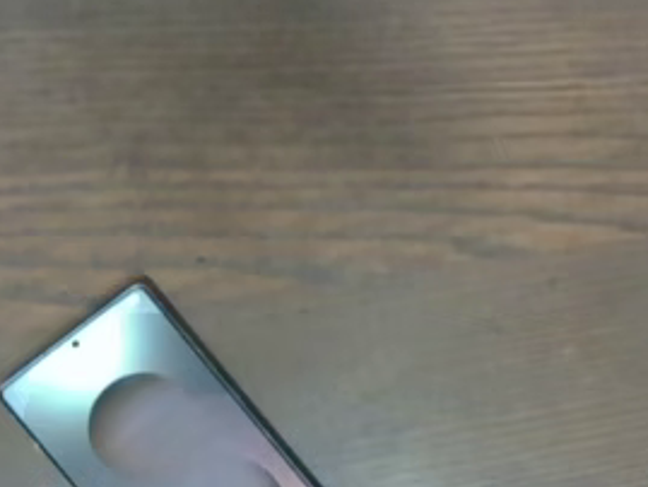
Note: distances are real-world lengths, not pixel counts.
Question: How far is pixel [203, 353] away from pixel [620, 391]?
Answer: 20.7 centimeters

Question: What's the 3D distance pixel [75, 432] to pixel [297, 208]?
Answer: 14.2 centimeters

Question: Distance of pixel [297, 208] from the lens?
Answer: 38.8 centimeters

Question: Is distance camera to pixel [499, 437] smaller than 83 centimeters?
Answer: yes

Question: Please verify whether the lens is less than 60 centimeters from pixel [75, 432].
Answer: yes

